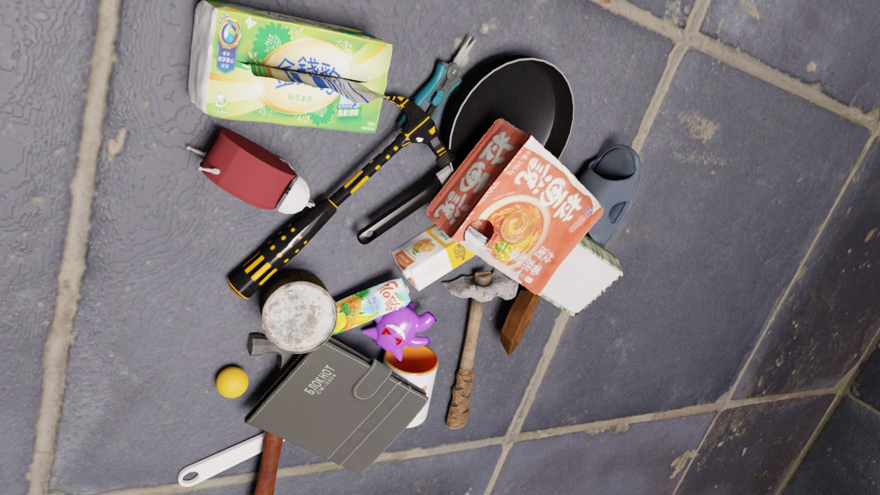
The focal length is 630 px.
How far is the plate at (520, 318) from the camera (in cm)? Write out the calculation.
Opposite edges: (537, 295), (507, 353)
True size across the line of sight ≈ 10.9 cm
Size in the image = √((537 − 507)² + (353 − 295)²) = 65 px
Depth = focal length × true size / size in the image = 630 × 10.9 / 65 = 105.6 cm
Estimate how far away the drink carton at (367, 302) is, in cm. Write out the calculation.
Opposite edges: (336, 320), (408, 289)
True size across the line of sight ≈ 10.8 cm
Size in the image = √((408 − 336)² + (320 − 289)²) = 78 px
Depth = focal length × true size / size in the image = 630 × 10.8 / 78 = 87.2 cm
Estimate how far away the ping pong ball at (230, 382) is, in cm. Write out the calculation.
Opposite edges: (231, 365), (231, 398)
True size across the line of sight ≈ 4.4 cm
Size in the image = 398 − 365 = 33 px
Depth = focal length × true size / size in the image = 630 × 4.4 / 33 = 84.0 cm
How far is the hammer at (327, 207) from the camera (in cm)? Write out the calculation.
Opposite edges: (419, 107), (245, 299)
True size across the line of sight ≈ 31.6 cm
Size in the image = √((419 − 245)² + (299 − 107)²) = 259 px
Depth = focal length × true size / size in the image = 630 × 31.6 / 259 = 76.9 cm
